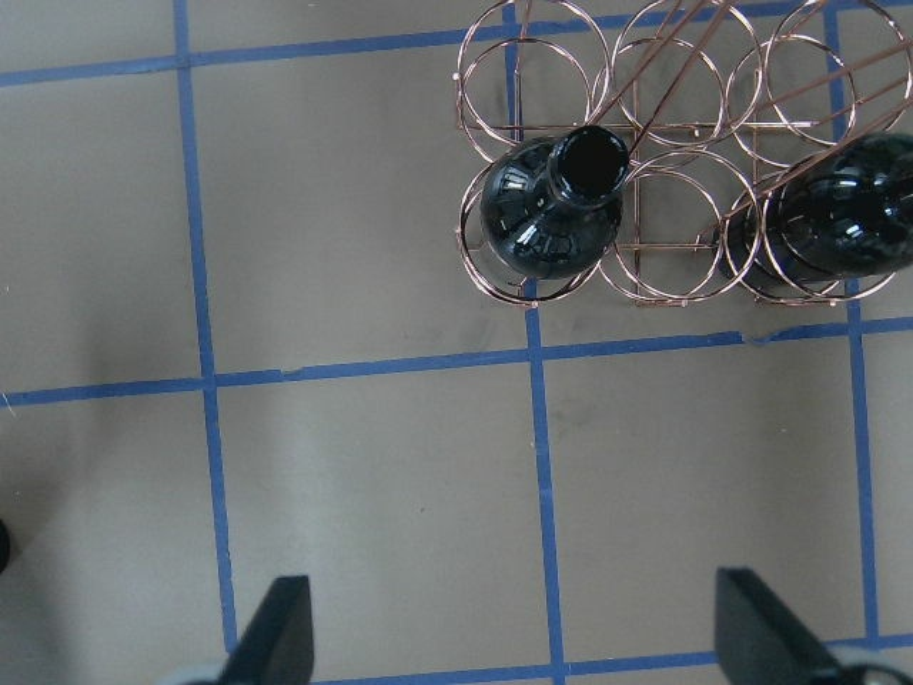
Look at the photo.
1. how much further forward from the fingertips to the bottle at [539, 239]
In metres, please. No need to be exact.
0.17
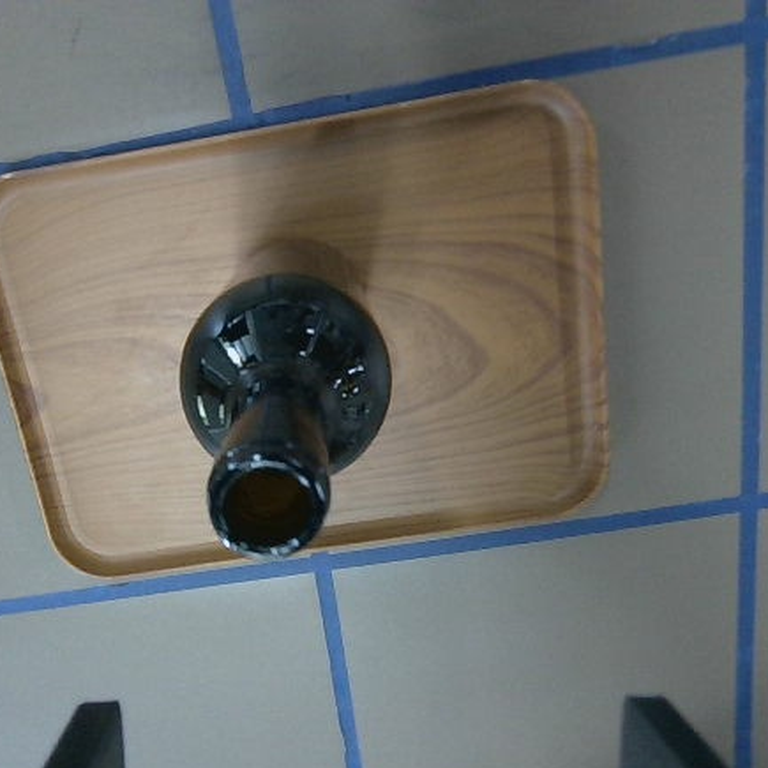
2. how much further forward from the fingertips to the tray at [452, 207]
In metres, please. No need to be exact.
0.25
